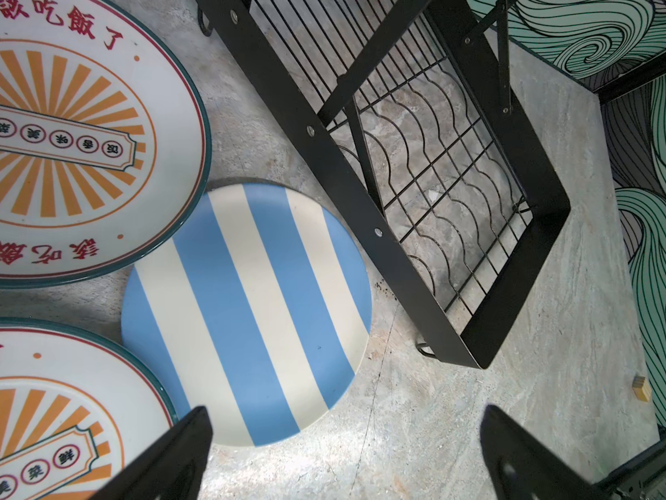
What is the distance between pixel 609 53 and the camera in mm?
587

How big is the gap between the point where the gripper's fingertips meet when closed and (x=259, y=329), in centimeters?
16.1

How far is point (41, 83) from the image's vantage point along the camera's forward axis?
0.21 metres

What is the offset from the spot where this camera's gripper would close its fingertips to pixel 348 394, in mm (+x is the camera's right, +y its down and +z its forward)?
(12, 77, 173)

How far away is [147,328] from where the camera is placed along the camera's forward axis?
0.677ft

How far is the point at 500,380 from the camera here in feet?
1.17

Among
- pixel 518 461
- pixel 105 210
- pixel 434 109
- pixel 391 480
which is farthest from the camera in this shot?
pixel 434 109

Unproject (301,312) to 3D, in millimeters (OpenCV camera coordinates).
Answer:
(-28, 54, 256)

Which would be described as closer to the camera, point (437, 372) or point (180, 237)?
point (180, 237)

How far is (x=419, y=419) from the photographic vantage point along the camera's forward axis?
294mm

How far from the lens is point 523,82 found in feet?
1.64

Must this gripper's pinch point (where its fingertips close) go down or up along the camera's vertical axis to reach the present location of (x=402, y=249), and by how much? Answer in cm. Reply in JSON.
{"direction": "up", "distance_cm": 5.3}

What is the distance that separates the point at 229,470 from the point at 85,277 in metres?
0.17

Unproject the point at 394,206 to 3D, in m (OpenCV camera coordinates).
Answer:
(0.070, -0.045, 0.311)

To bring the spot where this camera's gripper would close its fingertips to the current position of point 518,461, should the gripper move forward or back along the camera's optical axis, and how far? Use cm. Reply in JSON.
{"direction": "back", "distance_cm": 2.2}

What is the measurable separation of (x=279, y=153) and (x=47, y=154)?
16.4cm

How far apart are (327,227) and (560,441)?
0.45 meters

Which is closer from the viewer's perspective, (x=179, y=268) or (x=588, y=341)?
(x=179, y=268)

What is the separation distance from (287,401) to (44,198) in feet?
0.72

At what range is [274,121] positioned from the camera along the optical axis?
0.923ft

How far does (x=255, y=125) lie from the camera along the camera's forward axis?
273 millimetres

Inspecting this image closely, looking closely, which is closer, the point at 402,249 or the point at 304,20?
the point at 402,249

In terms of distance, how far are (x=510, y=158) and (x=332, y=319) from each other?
0.34 meters

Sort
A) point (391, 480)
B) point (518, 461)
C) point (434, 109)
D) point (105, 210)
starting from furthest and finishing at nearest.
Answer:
point (434, 109) > point (391, 480) > point (105, 210) > point (518, 461)

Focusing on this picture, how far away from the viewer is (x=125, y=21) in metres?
0.22

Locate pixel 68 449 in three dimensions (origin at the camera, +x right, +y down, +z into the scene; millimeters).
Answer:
(-167, 118, 182)

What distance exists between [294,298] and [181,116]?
0.17 meters
